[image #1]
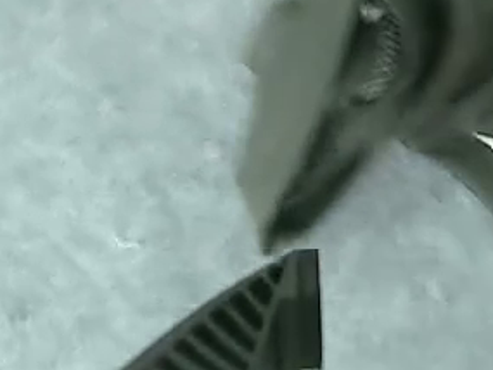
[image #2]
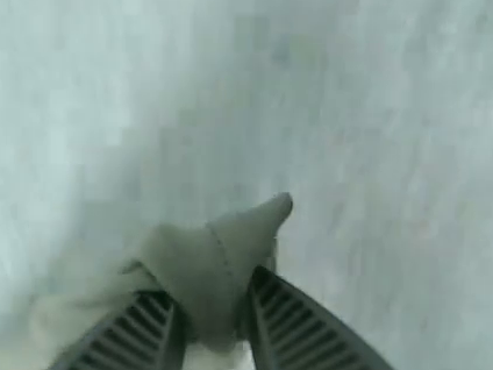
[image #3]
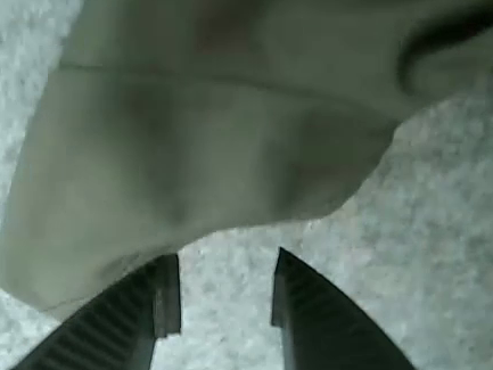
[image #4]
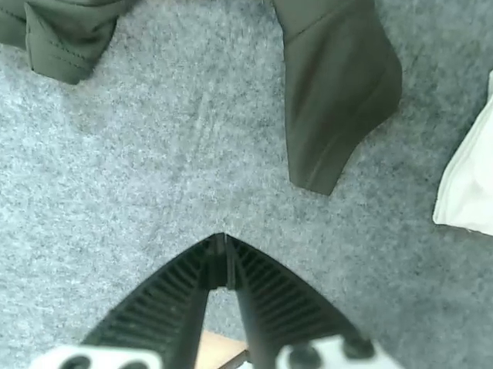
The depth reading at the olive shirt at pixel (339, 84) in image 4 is 192 mm.
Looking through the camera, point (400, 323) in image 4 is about 255 mm away.
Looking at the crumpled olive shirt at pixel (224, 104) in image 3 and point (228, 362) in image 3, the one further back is point (228, 362) in image 3.
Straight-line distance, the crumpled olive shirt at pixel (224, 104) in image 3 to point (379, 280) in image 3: 86 mm.
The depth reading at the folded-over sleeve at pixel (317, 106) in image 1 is 280 mm.
